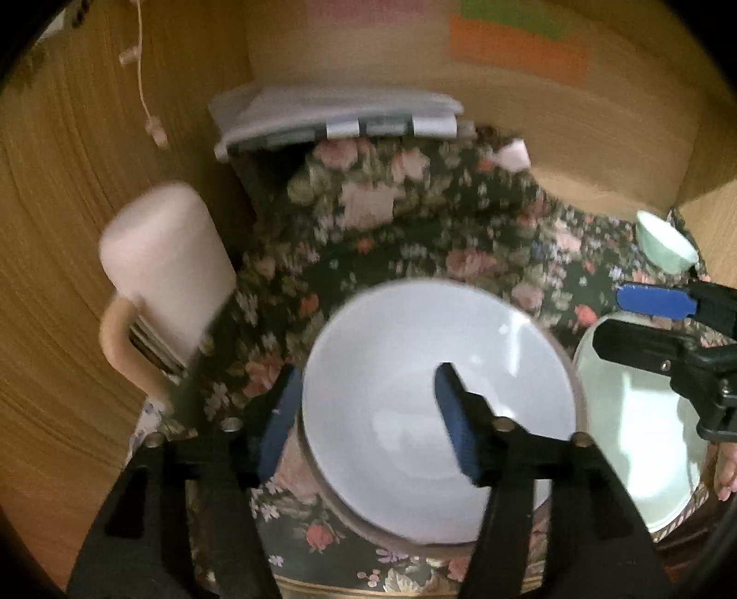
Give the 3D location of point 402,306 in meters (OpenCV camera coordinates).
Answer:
(0.019, 0.005, 0.158)

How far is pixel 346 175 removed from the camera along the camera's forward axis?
231mm

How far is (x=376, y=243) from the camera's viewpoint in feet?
0.95

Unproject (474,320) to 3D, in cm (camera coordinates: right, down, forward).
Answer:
(6.6, 1.4, 16.7)

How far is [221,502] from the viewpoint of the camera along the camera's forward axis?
44 mm

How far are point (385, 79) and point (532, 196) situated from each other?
23.4cm

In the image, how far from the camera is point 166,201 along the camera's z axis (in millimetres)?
126

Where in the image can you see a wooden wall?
(69, 231)

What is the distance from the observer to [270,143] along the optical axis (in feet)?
0.64

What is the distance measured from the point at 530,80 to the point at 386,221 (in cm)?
28.9

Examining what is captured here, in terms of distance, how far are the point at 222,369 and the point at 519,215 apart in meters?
0.36

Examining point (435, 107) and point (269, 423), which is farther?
point (435, 107)

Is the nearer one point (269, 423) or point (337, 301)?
point (269, 423)

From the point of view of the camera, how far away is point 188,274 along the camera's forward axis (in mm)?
138

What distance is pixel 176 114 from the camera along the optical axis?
0.16 meters

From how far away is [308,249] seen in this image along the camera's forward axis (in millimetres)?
279

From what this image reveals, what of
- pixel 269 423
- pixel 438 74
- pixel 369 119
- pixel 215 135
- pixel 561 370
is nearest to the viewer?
pixel 269 423

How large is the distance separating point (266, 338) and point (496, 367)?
169mm
